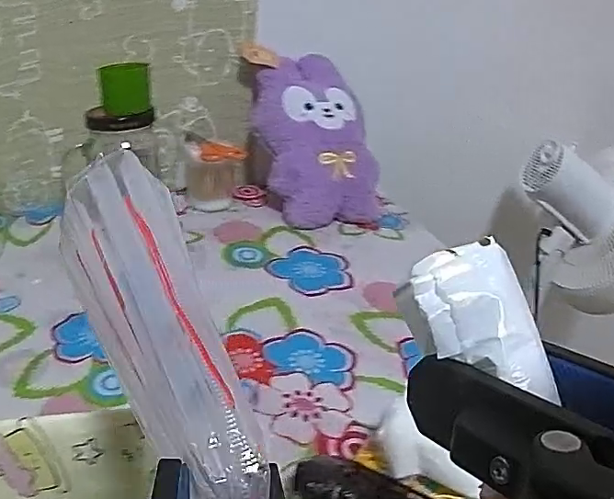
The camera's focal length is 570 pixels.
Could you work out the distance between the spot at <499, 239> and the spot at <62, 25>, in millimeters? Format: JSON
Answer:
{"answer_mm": 806}
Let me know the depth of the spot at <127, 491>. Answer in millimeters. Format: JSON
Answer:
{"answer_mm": 249}
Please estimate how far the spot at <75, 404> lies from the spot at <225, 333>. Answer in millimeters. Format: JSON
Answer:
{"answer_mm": 140}
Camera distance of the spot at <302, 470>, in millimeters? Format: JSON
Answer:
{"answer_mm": 289}
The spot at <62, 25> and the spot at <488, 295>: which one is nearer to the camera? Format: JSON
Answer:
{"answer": "spot at <488, 295>"}
